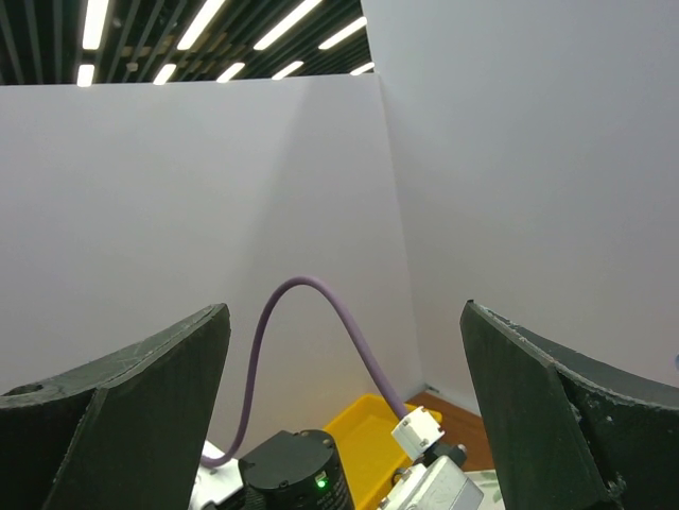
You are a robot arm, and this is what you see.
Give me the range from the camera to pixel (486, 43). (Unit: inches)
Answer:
Depth: 33.5 in.
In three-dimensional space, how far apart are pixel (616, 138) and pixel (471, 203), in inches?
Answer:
Best guess: 13.1 in.
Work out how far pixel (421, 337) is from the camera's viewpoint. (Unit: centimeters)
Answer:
It's roughly 126.0 cm from the lens.
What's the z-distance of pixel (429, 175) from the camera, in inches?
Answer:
Roughly 42.2 in.
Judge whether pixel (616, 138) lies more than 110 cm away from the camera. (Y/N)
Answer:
N
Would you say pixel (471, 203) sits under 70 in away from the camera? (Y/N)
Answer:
Y
